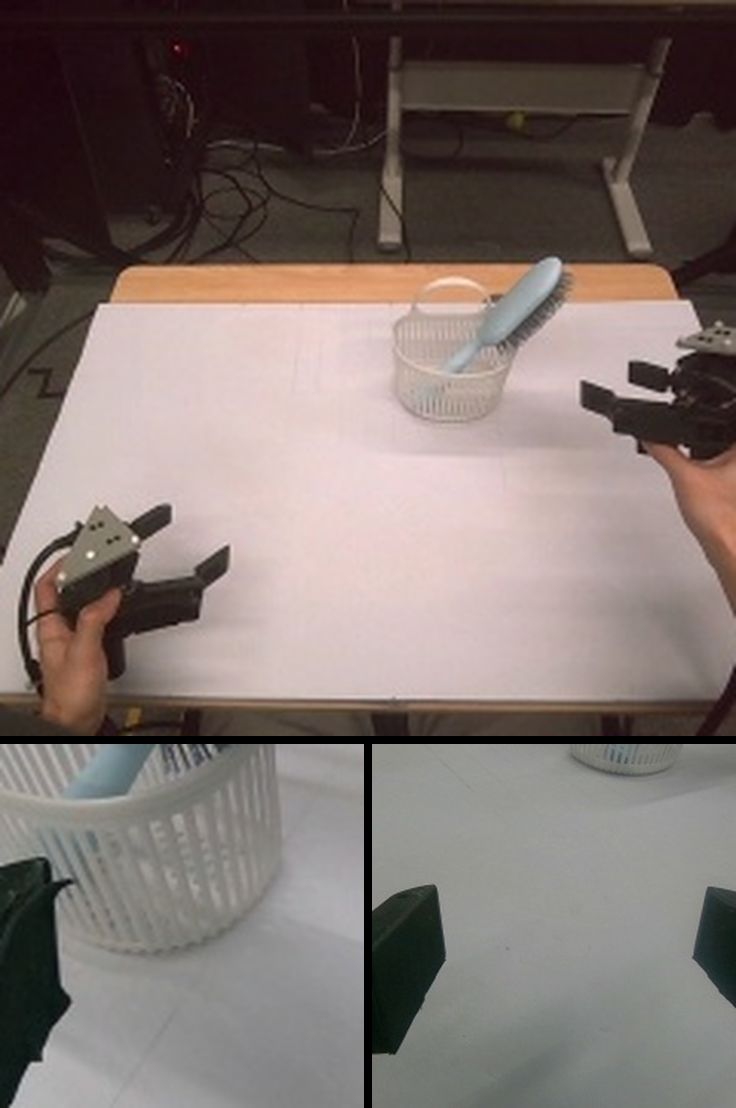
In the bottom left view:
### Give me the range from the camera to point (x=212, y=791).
Roughly 21.4 cm.

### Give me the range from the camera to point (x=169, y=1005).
Roughly 26.6 cm.

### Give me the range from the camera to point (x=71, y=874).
Roughly 24.0 cm.

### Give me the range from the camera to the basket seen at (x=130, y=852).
Roughly 22.3 cm.

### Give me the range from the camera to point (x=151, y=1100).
Roughly 24.3 cm.

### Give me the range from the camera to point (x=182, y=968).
Roughly 27.4 cm.

